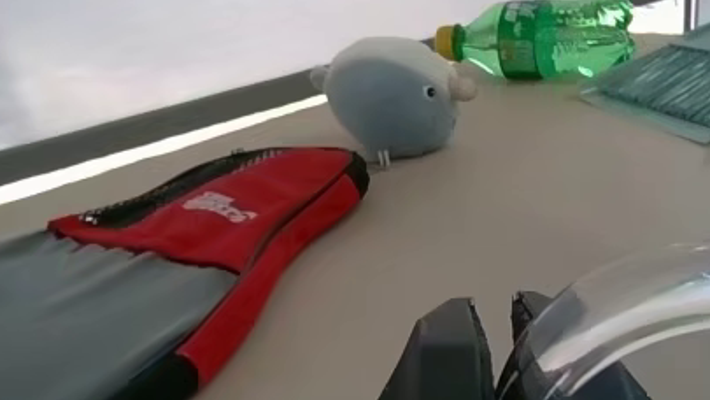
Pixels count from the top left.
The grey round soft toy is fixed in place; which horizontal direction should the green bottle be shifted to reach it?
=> left
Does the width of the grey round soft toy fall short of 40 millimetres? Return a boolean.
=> false
